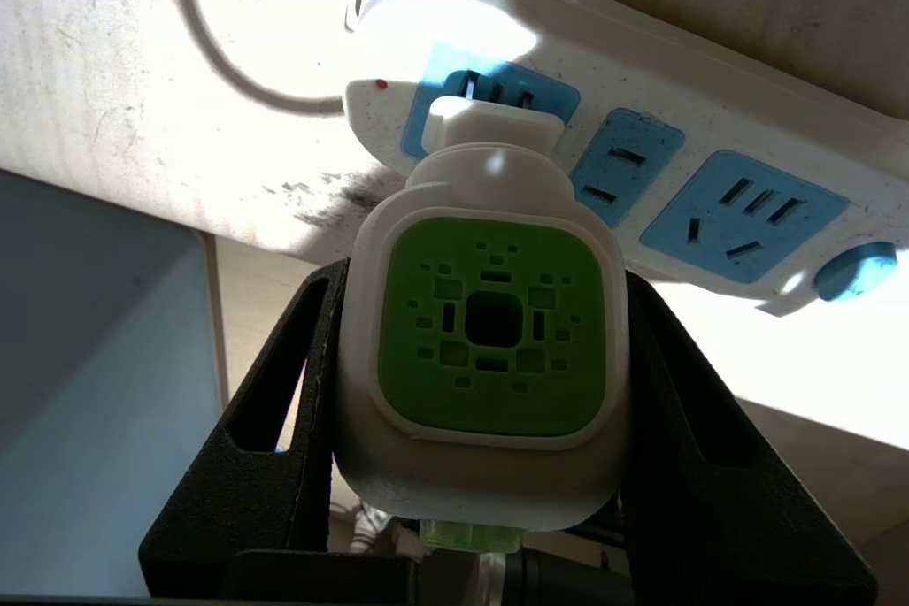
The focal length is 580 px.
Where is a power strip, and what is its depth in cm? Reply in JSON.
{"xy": [763, 188], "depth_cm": 16.0}
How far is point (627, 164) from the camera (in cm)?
16.1
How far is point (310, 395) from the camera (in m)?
0.098
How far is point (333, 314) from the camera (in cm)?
11.3
